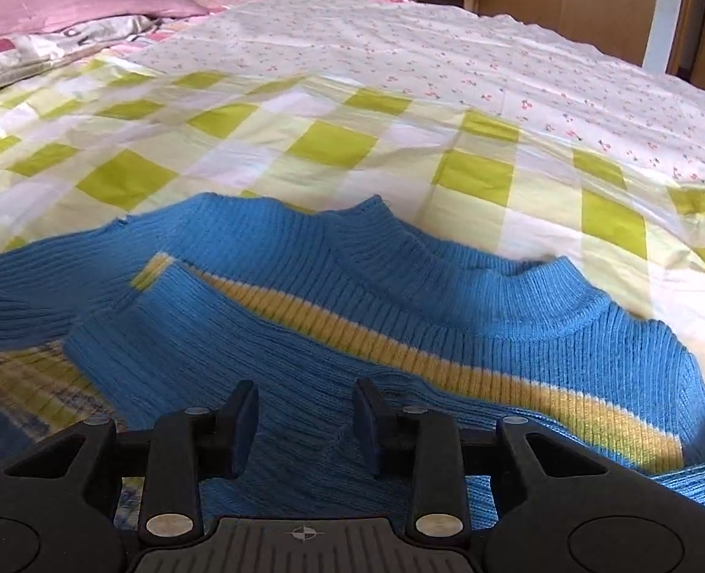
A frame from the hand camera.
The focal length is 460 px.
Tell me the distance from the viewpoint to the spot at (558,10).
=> 168.7 centimetres
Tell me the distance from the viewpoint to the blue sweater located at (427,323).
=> 22.2 centimetres
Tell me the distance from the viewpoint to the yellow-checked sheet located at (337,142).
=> 36.6 centimetres
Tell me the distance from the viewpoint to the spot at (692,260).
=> 28.3 centimetres
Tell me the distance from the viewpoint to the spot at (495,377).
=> 20.0 centimetres
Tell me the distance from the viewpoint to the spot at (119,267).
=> 22.8 centimetres
